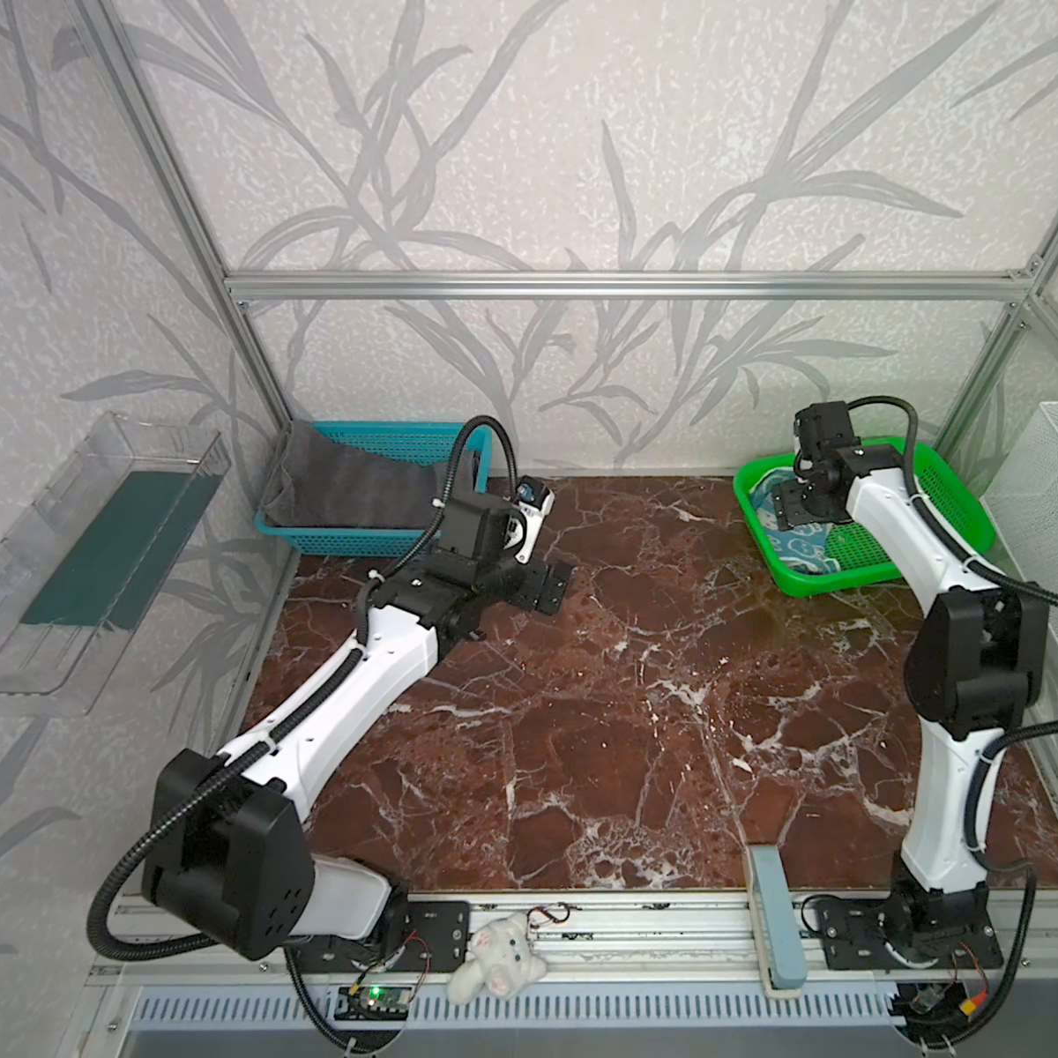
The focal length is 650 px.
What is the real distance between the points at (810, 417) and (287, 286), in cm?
77.2
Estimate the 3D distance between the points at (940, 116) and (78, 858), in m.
1.35
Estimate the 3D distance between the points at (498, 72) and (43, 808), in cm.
96.6
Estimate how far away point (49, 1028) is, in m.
0.70
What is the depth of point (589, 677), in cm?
97.1
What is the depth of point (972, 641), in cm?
54.6
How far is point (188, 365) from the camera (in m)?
0.92
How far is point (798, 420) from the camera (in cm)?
82.2
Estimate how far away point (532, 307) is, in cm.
102.0
